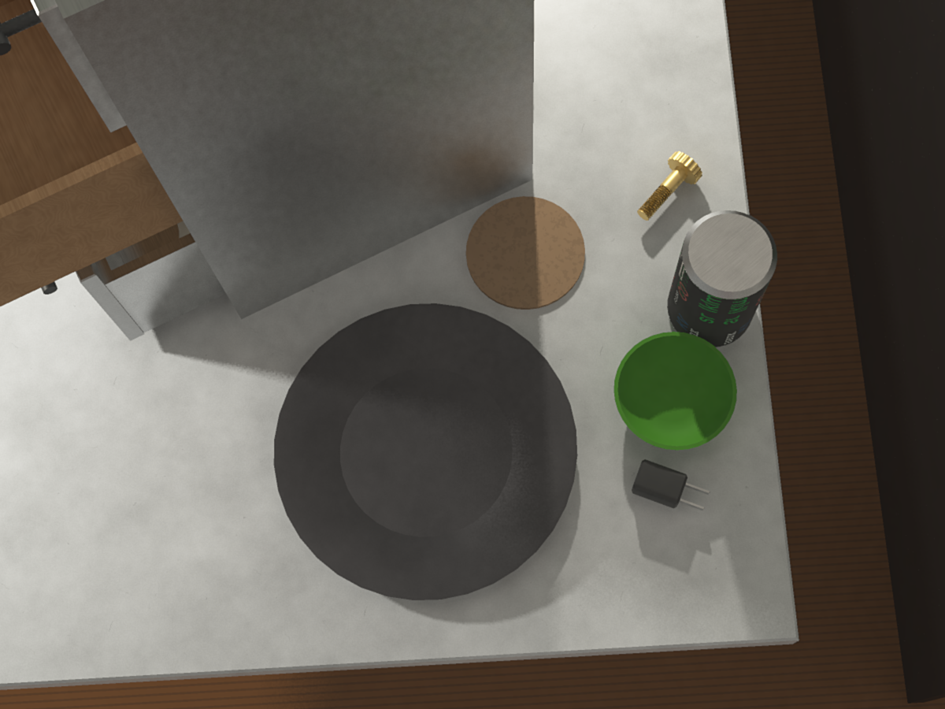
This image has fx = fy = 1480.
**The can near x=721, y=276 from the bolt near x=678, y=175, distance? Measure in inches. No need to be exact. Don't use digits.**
six inches

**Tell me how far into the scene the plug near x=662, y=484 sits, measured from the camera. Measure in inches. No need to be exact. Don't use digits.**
forty-three inches

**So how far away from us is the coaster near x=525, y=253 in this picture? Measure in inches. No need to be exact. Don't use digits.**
forty-six inches

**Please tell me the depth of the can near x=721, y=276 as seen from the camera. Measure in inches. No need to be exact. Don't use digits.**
forty inches

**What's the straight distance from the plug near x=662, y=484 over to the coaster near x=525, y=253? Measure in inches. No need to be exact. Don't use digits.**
eight inches

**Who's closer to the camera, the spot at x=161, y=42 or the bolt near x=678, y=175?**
the spot at x=161, y=42

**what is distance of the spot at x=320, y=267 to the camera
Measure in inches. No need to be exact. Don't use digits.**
forty-five inches

